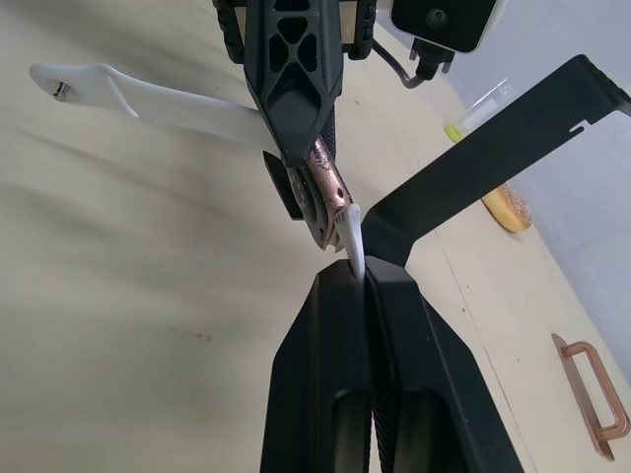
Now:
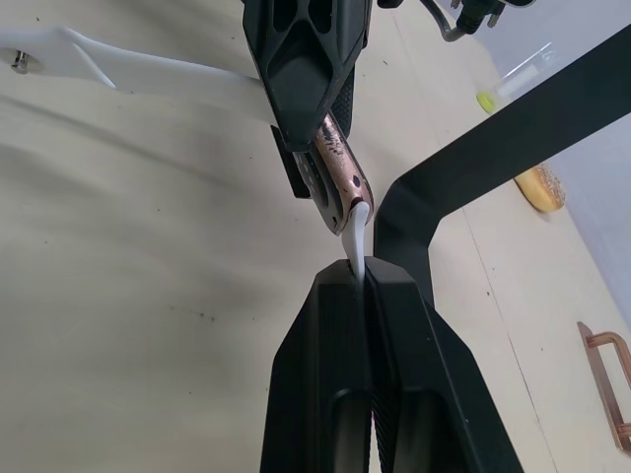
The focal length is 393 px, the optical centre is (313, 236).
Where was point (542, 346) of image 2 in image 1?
[519, 357]
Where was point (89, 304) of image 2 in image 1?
[98, 330]
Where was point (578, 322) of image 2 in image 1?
[552, 334]
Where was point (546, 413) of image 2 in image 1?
[526, 420]
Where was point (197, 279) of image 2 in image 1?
[193, 304]
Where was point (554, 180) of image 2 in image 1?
[520, 202]
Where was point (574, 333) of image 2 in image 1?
[549, 345]
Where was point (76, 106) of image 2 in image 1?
[80, 155]
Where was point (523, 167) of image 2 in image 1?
[482, 191]
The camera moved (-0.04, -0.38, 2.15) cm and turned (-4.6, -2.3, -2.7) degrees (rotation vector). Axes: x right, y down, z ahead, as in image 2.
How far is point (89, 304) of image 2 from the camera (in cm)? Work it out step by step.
Same point in image 1: (98, 330)
Lens distortion: small
Without the rotation = (98, 330) rotated by (4.6, 2.3, 2.7) degrees = (118, 286)
Shift in x = 118 − 89 = 29 px
Pixels from centre = 118 − 313 = -195 px
Depth = (focal length × move right − pixels from centre × move ahead) ÷ shift = (393 × (-0.04) − (-195) × 2.15) ÷ 29 = (-15.72 − (-419.25)) ÷ 29 = 403.53 ÷ 29 = 13.9 cm
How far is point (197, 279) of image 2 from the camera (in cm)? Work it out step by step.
Same point in image 1: (193, 304)
Lens distortion: small
Without the rotation = (193, 304) rotated by (4.6, 2.3, 2.7) degrees = (209, 266)
Shift in y = 266 − 279 = -13 px
Pixels from centre = 266 − 236 = 30 px
Depth = (focal length × move down − pixels from centre × move ahead) ÷ shift = (393 × (-0.38) − 30 × 2.15) ÷ (-13) = (-149.34 − 64.5) ÷ (-13) = -213.84 ÷ (-13) = 16.4 cm
